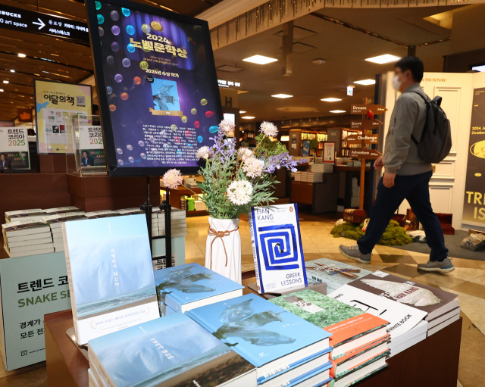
> Checking: how far is the book cover with mountain near [109, 273] from my camera right now?
80.3 cm
> depth from camera for the white book cover near [381, 309]
93.7 cm
> Identify the one closer to the camera: the blue book cover near [259, 328] or the bouquet of flower.
the blue book cover
> Estimate the true distance between the blue book cover near [259, 328] and the white book cover near [381, 309].
30.5 cm
> Depth reading at the surface at [32, 298]?
127.9 cm
> What's the distance to the green book cover near [316, 307] from the camera position?
86.6 cm
